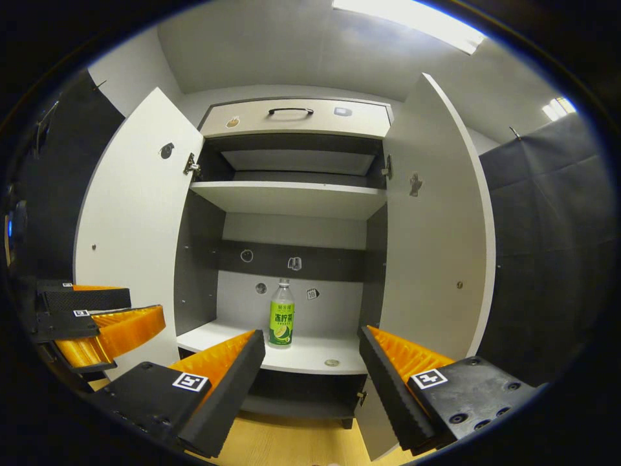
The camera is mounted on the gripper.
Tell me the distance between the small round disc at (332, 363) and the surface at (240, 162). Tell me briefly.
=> Roughly 0.706 meters.
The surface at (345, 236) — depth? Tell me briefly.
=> Depth: 0.627 meters.
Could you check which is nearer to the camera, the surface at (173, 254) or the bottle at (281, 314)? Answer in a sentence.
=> The surface at (173, 254) is nearer the lens.
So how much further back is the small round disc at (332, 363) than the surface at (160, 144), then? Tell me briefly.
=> Roughly 0.092 meters farther from the camera.
